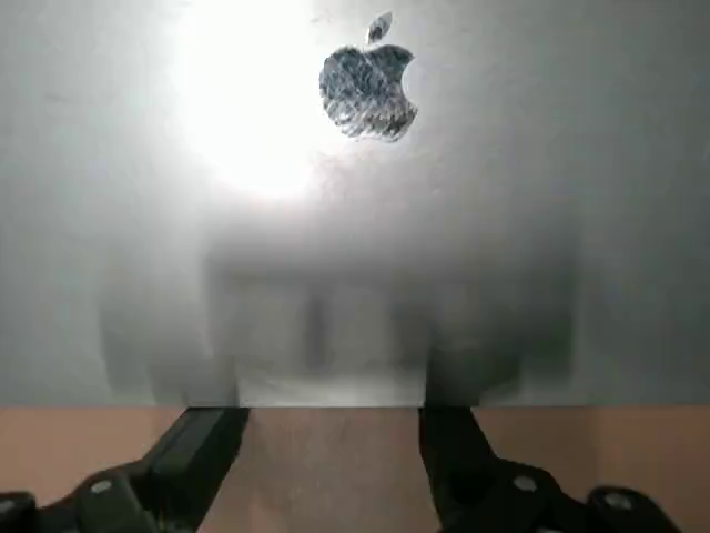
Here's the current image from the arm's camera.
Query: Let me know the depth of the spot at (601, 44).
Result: The camera is 11.9 cm from the spot at (601, 44).
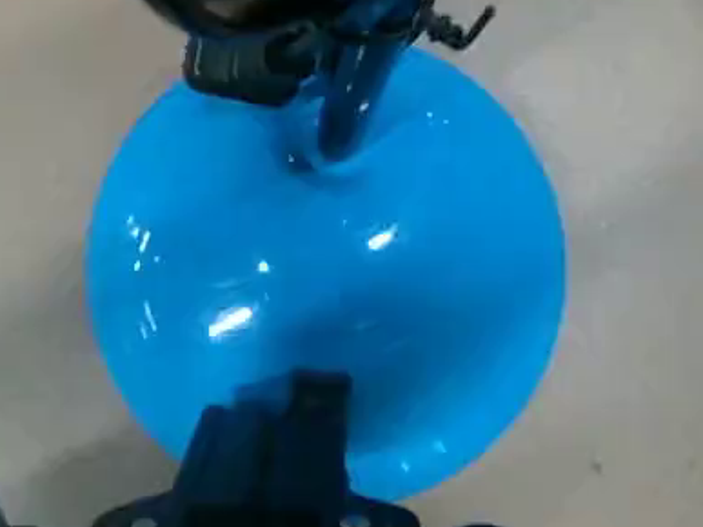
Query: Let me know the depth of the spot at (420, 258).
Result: The camera is 20.5 cm from the spot at (420, 258).
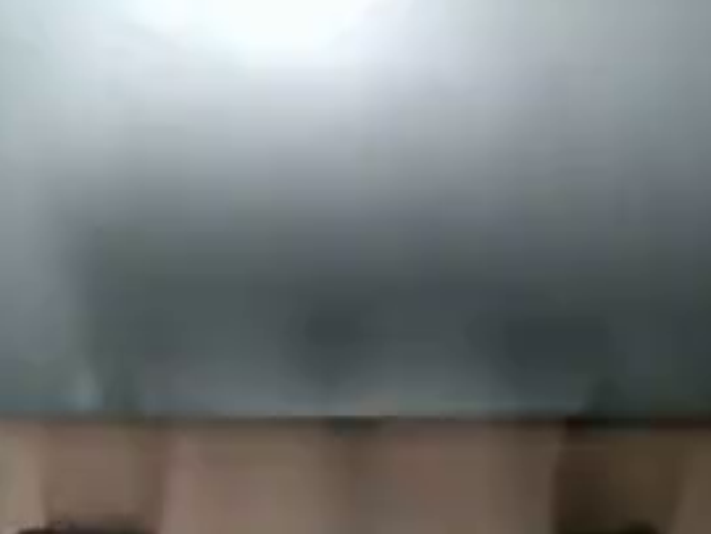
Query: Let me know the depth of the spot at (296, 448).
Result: The camera is 15.9 cm from the spot at (296, 448).
